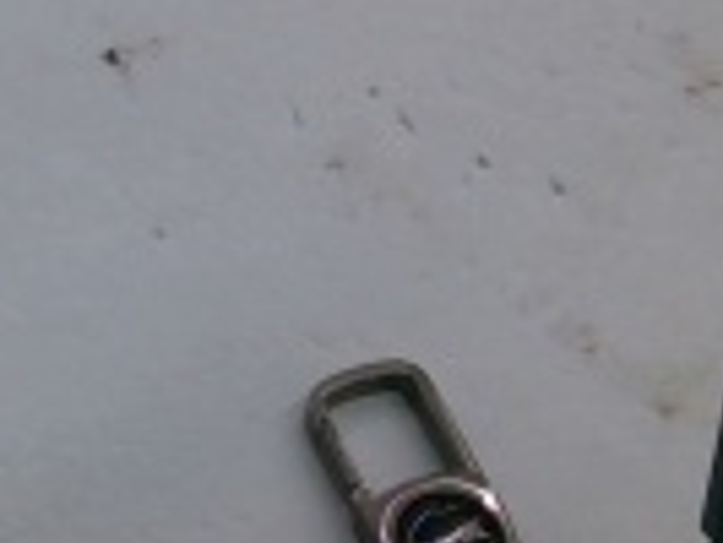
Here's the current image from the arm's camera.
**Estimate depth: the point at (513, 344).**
0.217m

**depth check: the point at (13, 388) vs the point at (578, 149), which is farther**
the point at (578, 149)

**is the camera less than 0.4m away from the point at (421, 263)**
yes

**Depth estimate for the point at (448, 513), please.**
0.189m

